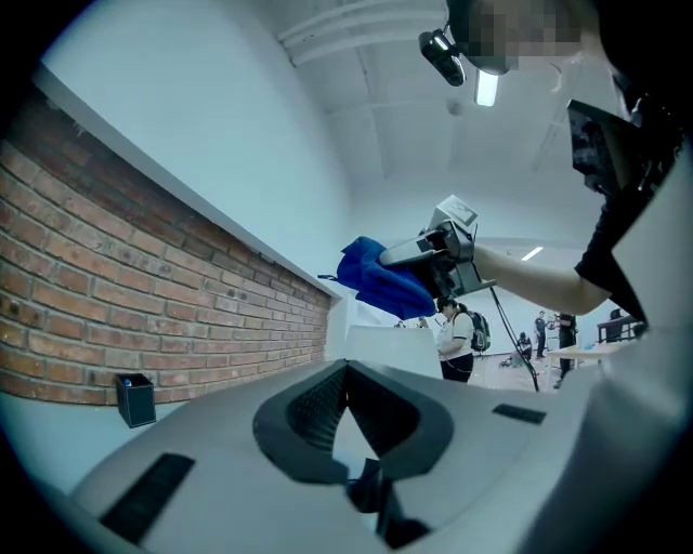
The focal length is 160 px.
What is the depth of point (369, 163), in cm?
193.7
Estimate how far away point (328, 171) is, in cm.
137.8
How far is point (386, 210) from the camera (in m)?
1.997
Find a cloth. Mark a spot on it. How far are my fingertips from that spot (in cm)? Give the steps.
Where the fingertips would meet: at (356, 353), depth ≈ 11.0 cm
Cloth: at (393, 291), depth ≈ 21.4 cm
Ahead = object depth − fingertip depth = 21.4 − 11.0 = 10.4 cm
Right of the fingertips ≈ 5.7 cm
Down from the fingertips ≈ -3.6 cm
Straight-line distance = √(ahead² + right² + down²) = √(10.4² + 5.7² + (-3.6)²) = 12.4 cm
